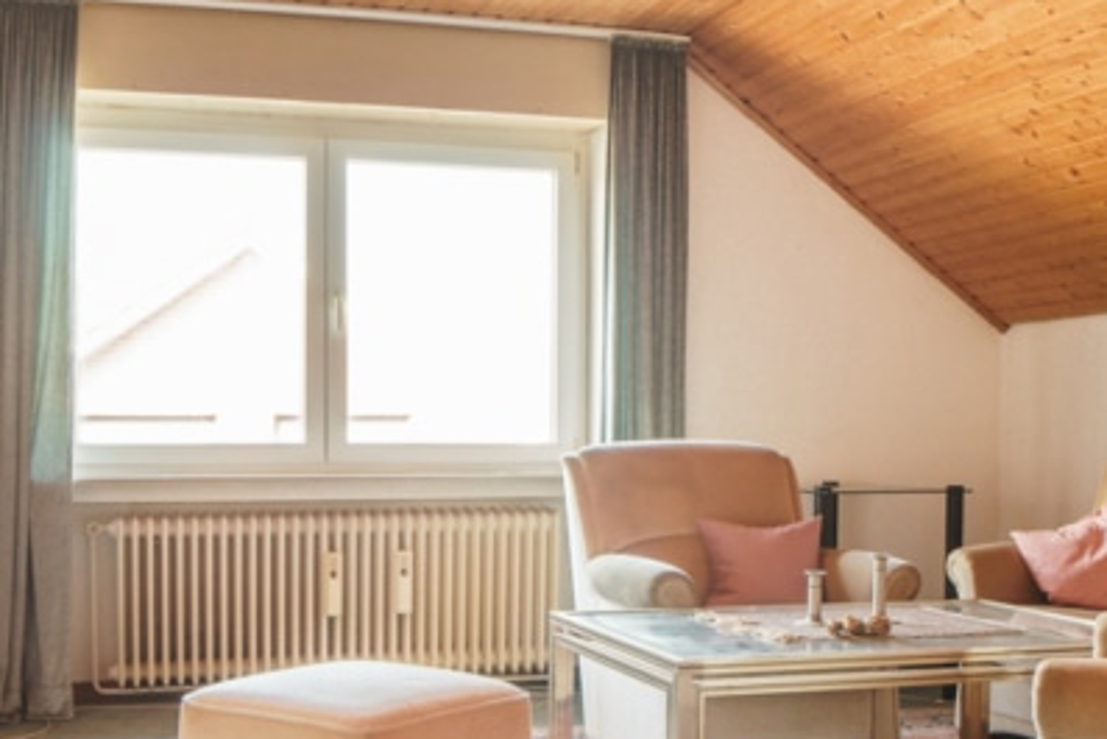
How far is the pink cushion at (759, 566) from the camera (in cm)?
469.1
